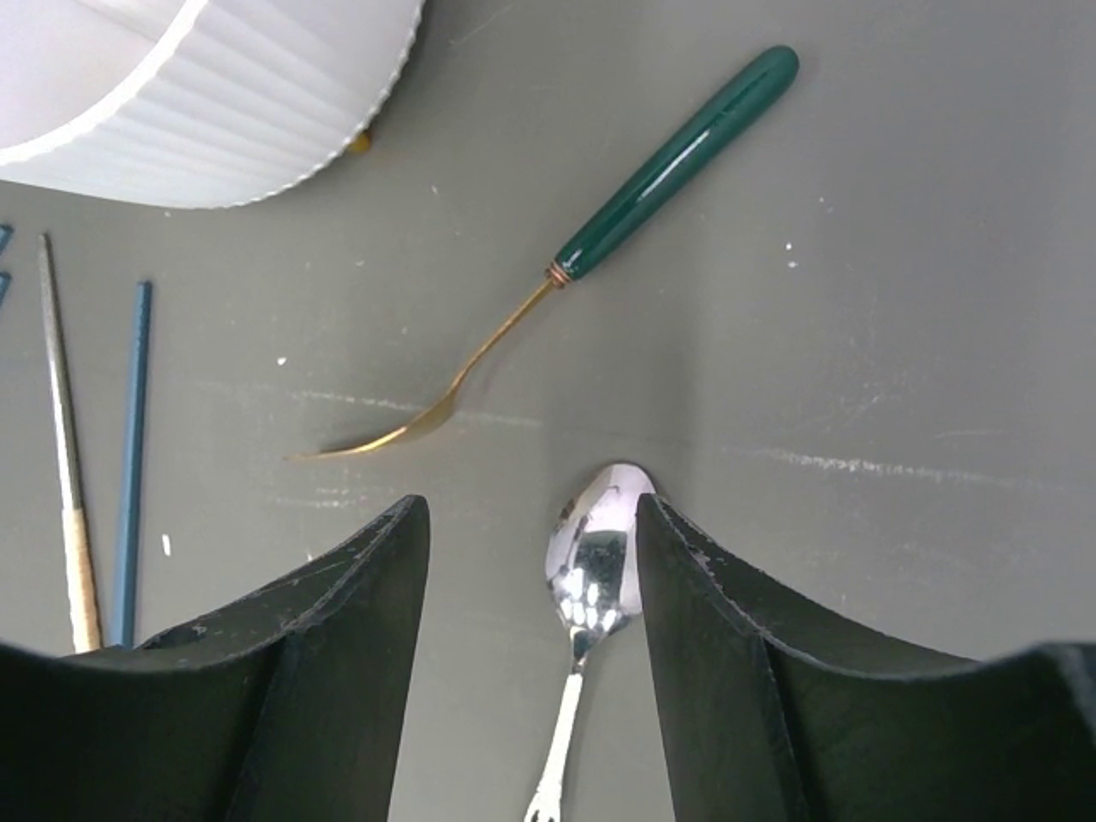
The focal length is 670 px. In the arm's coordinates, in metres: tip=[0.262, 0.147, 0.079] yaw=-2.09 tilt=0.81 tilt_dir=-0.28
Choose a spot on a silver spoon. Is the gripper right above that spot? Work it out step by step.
Silver spoon: at (591, 572)
Spot straight below the gripper: (583, 461)
Offset right in the image: about 0.005 m
Offset up in the image: about -0.034 m
Image right, in the arm's axes = (cos(yaw), sin(yaw)) = (cos(-2.09), sin(-2.09)) = (-0.496, -0.868)
Image up, in the arm's axes = (-sin(yaw), cos(yaw)) = (0.868, -0.496)
Move = offset right * image right + offset up * image up = 0.005 * (-0.496, -0.868) + (-0.034) * (0.868, -0.496) = (-0.032, 0.013) m
New position = tip + move = (0.262, 0.147) + (-0.032, 0.013) = (0.230, 0.160) m
Distance to move = sqrt((-0.032)^2 + 0.013^2) = 0.035 m
Lined up (within 0.02 m)? 0.035 >= 0.02, so no
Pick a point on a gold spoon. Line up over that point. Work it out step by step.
Gold spoon: at (766, 77)
Spot straight below the gripper: (583, 461)
Offset right in the image: about 0.051 m
Offset up in the image: about 0.108 m
Image right, in the arm's axes = (cos(yaw), sin(yaw)) = (cos(-2.09), sin(-2.09)) = (-0.496, -0.868)
Image up, in the arm's axes = (-sin(yaw), cos(yaw)) = (0.868, -0.496)
Move = offset right * image right + offset up * image up = 0.051 * (-0.496, -0.868) + 0.108 * (0.868, -0.496) = (0.068, -0.098) m
New position = tip + move = (0.262, 0.147) + (0.068, -0.098) = (0.330, 0.049) m
Distance to move = sqrt(0.068^2 + (-0.098)^2) = 0.119 m
Lined up to begin with (within 0.02 m)? 0.119 >= 0.02, so no
